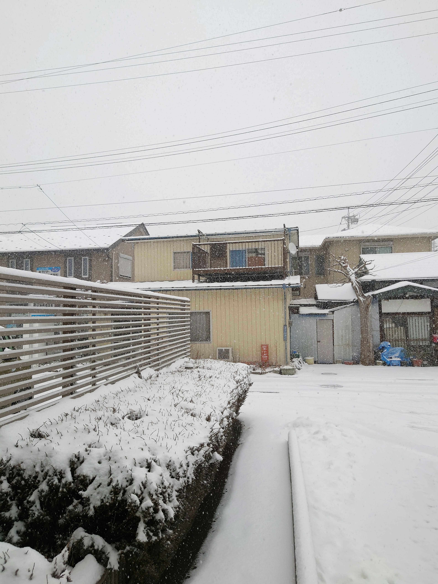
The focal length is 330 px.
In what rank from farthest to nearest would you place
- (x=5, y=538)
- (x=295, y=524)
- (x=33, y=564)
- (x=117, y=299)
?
(x=117, y=299) → (x=295, y=524) → (x=5, y=538) → (x=33, y=564)

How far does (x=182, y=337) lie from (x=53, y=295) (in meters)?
4.65

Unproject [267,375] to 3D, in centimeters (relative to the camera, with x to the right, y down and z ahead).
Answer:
(185, 316, 1262)

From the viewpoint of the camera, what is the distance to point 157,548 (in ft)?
6.65

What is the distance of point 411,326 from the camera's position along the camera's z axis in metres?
15.7

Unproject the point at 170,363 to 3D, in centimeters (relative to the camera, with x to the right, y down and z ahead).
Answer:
(-98, 145, 682)

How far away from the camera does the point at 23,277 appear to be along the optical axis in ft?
9.44

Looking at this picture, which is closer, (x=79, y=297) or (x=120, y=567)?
(x=120, y=567)

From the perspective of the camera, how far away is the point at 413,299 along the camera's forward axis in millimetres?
15633

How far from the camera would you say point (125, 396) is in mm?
3814

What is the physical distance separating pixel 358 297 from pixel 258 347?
212 inches

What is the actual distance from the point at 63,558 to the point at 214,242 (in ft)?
49.0

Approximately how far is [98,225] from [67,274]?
294 inches

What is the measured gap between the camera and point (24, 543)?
2100 mm

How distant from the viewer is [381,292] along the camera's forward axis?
15.3 m

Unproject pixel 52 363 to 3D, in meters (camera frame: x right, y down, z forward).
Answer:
(-1.63, 0.70, 3.28)

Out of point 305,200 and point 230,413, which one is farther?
point 305,200

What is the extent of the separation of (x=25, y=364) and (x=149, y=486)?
1.46 metres

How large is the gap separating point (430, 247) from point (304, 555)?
22697mm

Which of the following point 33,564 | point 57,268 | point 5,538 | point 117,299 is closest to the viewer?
point 33,564

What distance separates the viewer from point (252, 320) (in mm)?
14375

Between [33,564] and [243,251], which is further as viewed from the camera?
[243,251]

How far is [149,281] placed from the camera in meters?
17.4
